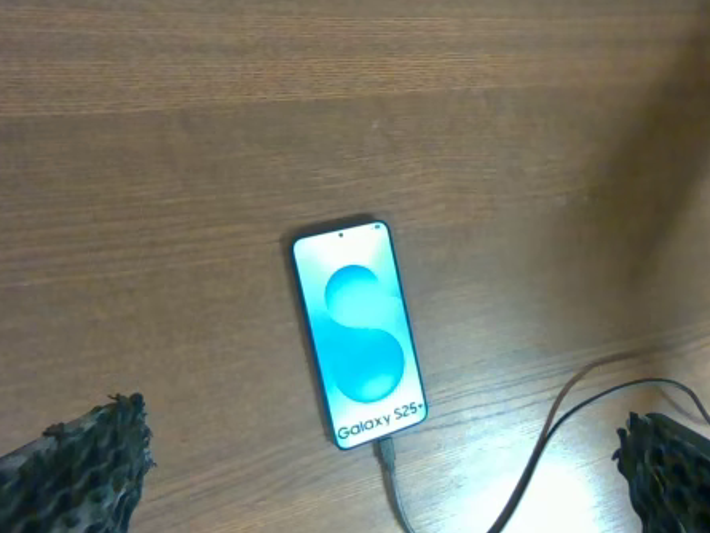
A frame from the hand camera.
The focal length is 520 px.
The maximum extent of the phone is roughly 0.15 metres.
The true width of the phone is 0.07 metres.
